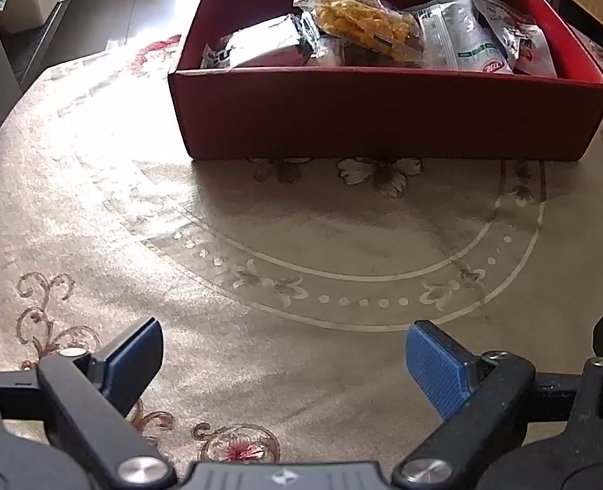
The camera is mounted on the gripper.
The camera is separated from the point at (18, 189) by 29.4 centimeters.
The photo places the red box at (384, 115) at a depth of 27.4 centimeters.
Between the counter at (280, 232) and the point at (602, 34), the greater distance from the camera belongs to the point at (602, 34).
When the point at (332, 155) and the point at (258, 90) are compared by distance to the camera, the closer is the point at (258, 90).
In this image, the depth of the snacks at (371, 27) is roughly 29.8 centimeters.
